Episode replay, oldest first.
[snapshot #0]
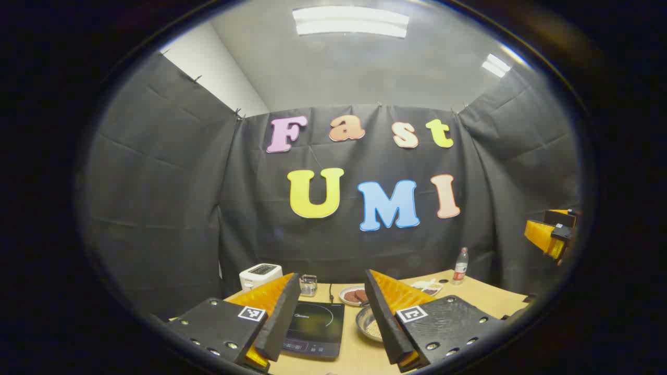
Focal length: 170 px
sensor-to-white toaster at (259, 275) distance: 57.2 centimeters
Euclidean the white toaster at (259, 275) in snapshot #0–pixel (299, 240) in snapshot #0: 39.3 centimeters
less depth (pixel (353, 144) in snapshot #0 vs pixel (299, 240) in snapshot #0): pixel (299, 240) in snapshot #0
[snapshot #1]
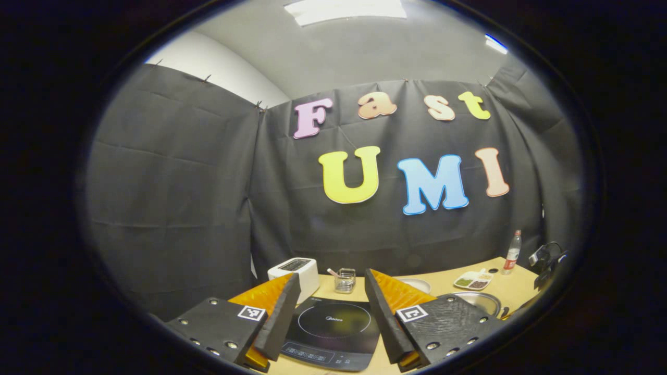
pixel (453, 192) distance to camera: 72.3 centimeters
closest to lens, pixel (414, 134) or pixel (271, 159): pixel (414, 134)
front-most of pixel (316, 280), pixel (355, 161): pixel (316, 280)
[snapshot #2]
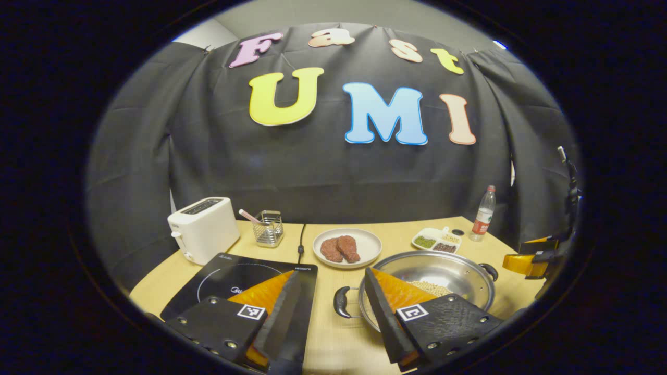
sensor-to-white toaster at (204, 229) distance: 35.1 centimeters
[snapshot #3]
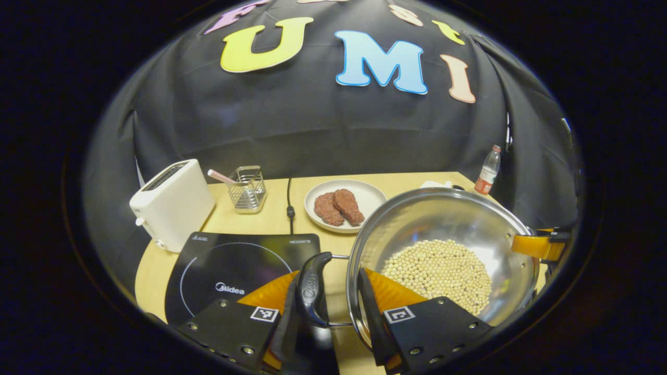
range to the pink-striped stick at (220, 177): 33.1 centimeters
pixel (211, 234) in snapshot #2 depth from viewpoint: 38.3 centimeters
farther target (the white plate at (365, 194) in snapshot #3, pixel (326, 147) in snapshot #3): pixel (326, 147) in snapshot #3
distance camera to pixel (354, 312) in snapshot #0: 52.0 centimeters
